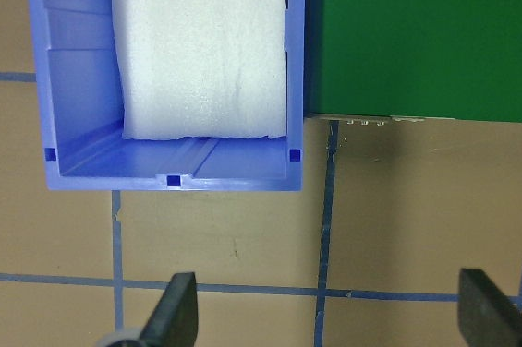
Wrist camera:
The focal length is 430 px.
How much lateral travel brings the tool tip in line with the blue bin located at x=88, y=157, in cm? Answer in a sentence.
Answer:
It comes to 19.2 centimeters to the left.
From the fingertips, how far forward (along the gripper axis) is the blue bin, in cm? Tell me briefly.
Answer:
About 21.6 centimeters along the axis.
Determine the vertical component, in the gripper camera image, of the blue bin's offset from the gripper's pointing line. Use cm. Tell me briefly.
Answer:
0.6 centimeters up.
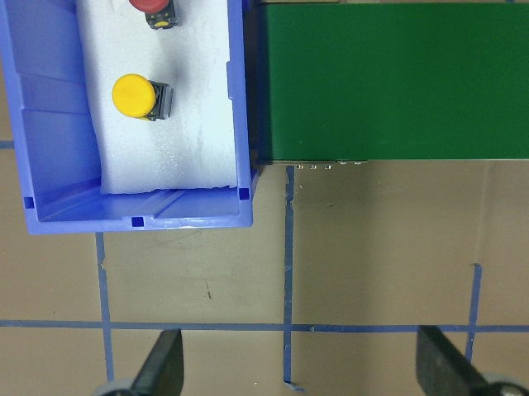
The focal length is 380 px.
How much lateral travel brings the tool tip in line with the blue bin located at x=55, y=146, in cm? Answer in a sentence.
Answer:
It comes to 21.7 centimeters to the left.
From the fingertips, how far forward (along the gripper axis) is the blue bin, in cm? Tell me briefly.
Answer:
About 21.8 centimeters along the axis.
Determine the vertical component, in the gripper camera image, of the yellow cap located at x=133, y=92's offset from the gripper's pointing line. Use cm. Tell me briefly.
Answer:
13.2 centimeters up.
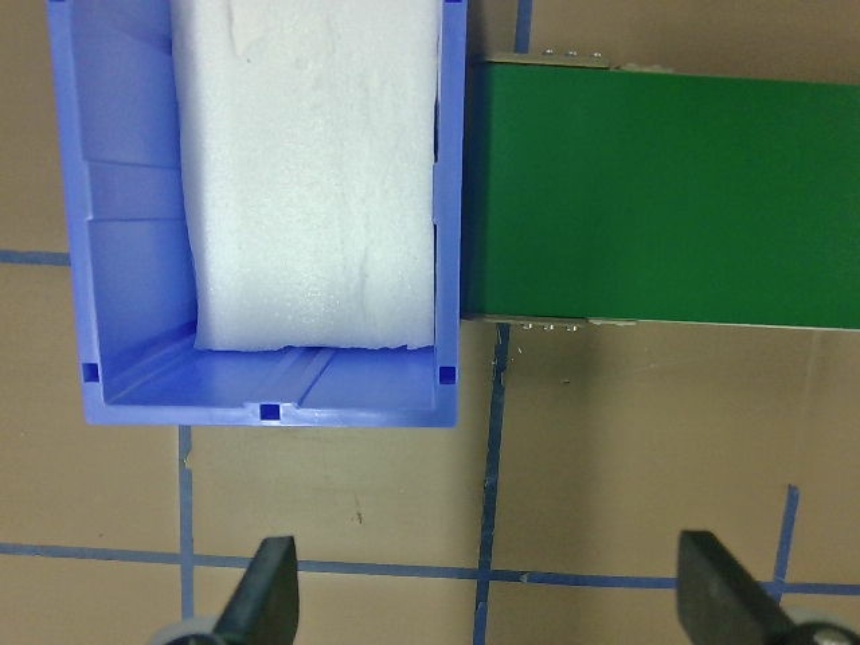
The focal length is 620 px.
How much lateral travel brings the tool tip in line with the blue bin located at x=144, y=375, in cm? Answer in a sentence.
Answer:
It comes to 18.7 centimeters to the left.
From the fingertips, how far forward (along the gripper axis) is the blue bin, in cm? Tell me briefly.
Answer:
About 21.2 centimeters along the axis.
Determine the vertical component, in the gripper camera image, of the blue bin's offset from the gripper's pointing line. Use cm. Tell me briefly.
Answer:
0.3 centimeters up.
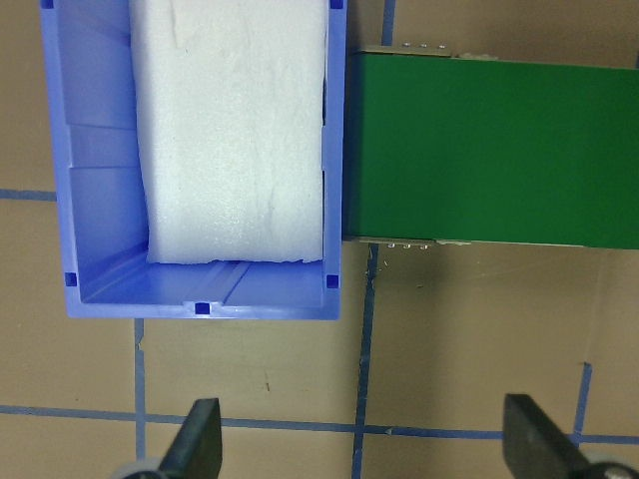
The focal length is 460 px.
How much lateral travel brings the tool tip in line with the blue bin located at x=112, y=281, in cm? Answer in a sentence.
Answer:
It comes to 18.6 centimeters to the left.
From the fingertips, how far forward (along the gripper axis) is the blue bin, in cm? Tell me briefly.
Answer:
About 21.9 centimeters along the axis.
